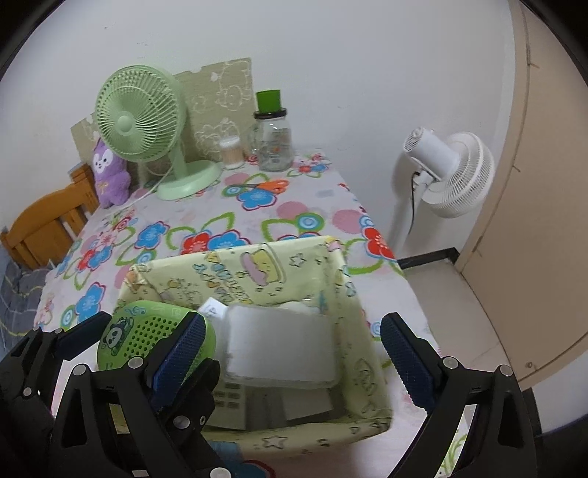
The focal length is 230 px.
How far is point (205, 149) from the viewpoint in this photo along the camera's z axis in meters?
0.562

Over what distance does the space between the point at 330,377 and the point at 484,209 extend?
1.207m

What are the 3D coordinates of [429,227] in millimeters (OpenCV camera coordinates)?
(688, -122, 987)

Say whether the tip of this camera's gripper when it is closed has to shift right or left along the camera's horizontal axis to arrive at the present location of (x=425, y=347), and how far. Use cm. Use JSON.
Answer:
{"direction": "right", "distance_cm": 5.3}

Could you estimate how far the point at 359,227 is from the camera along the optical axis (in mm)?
345

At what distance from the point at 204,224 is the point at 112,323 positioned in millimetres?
281

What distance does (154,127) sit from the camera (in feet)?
1.017

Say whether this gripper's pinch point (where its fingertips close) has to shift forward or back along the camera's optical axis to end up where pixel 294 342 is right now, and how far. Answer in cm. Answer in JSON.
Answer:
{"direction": "forward", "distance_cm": 3.1}

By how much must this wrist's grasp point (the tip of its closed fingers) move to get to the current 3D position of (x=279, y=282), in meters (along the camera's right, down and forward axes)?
(-0.014, -0.008, 0.081)

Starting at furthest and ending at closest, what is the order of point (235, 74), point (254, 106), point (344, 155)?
point (344, 155), point (254, 106), point (235, 74)

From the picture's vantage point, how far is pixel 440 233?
1032mm

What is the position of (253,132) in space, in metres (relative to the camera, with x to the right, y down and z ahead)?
(-0.088, -0.270, 0.456)

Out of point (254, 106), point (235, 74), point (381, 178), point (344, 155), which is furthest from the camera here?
point (381, 178)

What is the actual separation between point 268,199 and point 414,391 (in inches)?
15.48

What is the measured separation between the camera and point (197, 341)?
0.322 ft

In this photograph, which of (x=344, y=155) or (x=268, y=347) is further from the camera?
(x=344, y=155)

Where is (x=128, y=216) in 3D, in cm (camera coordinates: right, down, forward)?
(-39.5, -8.5, 43.8)

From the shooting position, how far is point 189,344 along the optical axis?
0.296 ft

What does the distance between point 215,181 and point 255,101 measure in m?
0.243

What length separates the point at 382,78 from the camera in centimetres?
47.4

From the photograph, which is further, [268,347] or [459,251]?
[459,251]

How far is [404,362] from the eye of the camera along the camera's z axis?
3.13 inches

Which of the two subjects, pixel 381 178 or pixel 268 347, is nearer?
pixel 268 347

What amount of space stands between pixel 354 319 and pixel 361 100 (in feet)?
2.086

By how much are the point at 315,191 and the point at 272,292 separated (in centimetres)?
26.9

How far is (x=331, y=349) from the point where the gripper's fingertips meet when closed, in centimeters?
5.8

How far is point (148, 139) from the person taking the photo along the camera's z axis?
1.060ft
